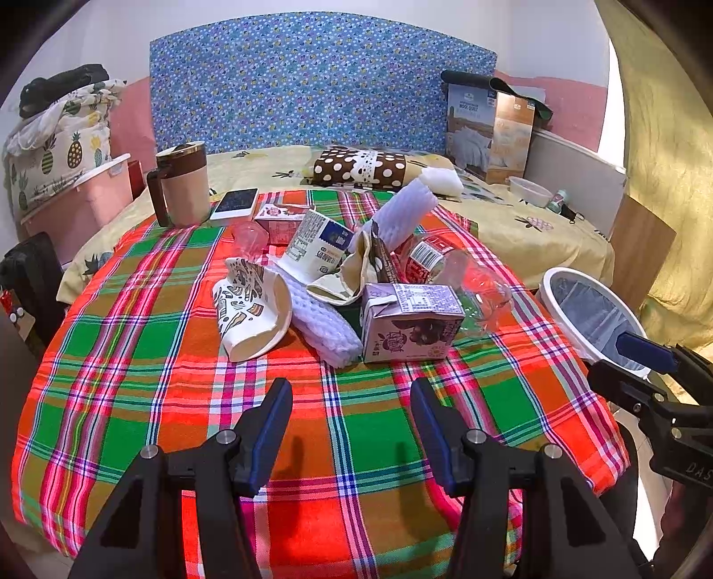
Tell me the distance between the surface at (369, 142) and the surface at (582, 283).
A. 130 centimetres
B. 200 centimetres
A
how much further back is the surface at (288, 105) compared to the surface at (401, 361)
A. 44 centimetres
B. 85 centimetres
B
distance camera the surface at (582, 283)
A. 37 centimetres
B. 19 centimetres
A
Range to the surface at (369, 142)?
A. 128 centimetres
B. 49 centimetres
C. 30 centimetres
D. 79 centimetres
A
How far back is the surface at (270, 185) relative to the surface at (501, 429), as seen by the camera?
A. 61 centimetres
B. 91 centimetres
A
